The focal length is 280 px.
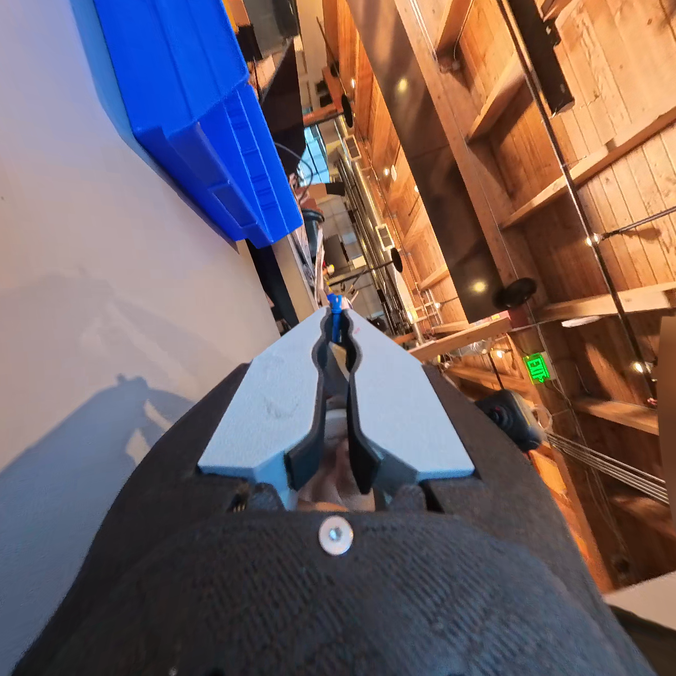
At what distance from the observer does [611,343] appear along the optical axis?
3.09 m

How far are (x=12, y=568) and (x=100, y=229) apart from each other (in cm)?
14.7

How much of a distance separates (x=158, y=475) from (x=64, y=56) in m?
0.27

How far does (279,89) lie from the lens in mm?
706

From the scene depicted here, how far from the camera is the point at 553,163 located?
119.37 inches

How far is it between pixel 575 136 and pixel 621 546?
469.4cm

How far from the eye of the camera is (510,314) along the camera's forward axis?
12.394 ft

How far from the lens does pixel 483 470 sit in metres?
0.06

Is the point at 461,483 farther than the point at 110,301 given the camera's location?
No

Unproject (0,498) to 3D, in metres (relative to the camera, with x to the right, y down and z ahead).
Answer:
(-0.090, 0.043, 0.076)

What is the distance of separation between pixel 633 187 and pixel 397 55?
11.392 ft

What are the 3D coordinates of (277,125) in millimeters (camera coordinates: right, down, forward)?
(-166, -581, 776)

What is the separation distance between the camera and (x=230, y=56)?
210 mm

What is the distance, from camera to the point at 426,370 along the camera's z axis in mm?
93

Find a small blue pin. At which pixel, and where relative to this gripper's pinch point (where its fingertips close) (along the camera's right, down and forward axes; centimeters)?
[335,311], offset (-0.1, 0.3, -2.3)

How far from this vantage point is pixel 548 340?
3675 millimetres

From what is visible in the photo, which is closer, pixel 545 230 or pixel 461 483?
pixel 461 483

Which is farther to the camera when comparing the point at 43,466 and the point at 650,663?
the point at 650,663
